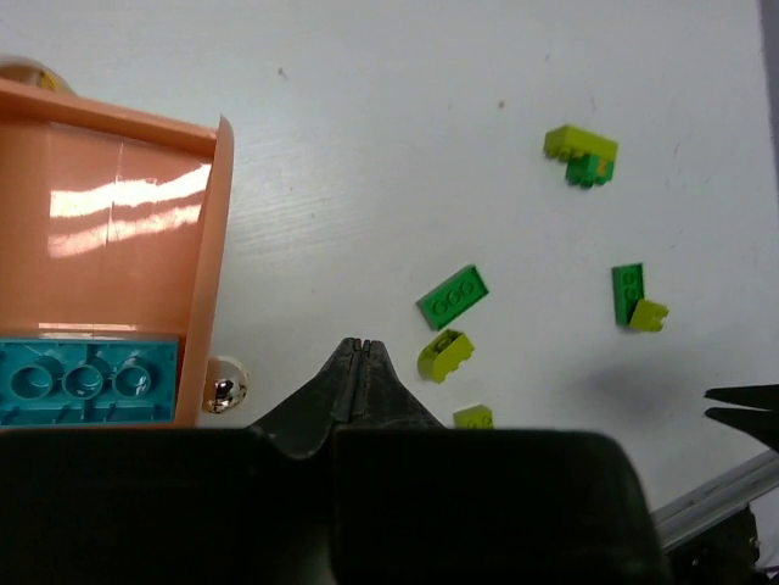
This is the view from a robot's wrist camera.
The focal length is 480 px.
Tell me whether the green lego at column 444, row 304 is left or right of the end effector. Answer in a sentence.
Answer:
Relative to the end effector, the green lego at column 444, row 304 falls on the right.
Estimate how much forward motion is left before the fingertips draw level with the green lego at column 444, row 304. Answer in a sentence.
Answer:
Looking down the gripper's axis, the fingertips are behind the green lego at column 444, row 304 by 19.1 cm.
Which direction and how far sideways to align the fingertips with the yellow-green lego at column 450, row 347? Answer in a sentence.
Answer:
Measured left/right from the fingertips, the yellow-green lego at column 450, row 347 sits 6.6 cm to the right.
